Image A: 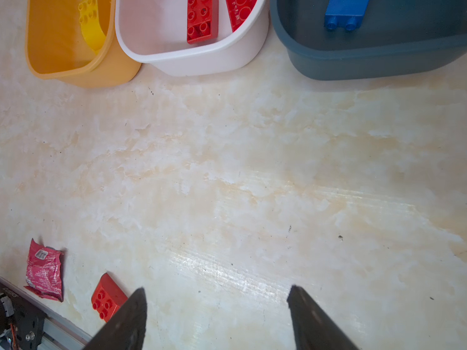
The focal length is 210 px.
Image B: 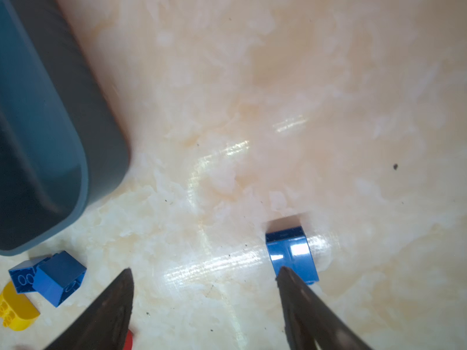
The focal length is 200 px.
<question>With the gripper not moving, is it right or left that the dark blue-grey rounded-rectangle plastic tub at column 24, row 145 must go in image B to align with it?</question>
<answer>right</answer>
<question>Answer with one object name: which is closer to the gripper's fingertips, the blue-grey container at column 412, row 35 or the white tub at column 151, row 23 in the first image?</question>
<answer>blue-grey container</answer>
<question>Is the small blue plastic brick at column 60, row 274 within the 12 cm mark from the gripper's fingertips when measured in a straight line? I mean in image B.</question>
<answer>No</answer>
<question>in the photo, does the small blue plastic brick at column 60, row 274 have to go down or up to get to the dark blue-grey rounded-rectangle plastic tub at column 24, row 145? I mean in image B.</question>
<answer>up</answer>
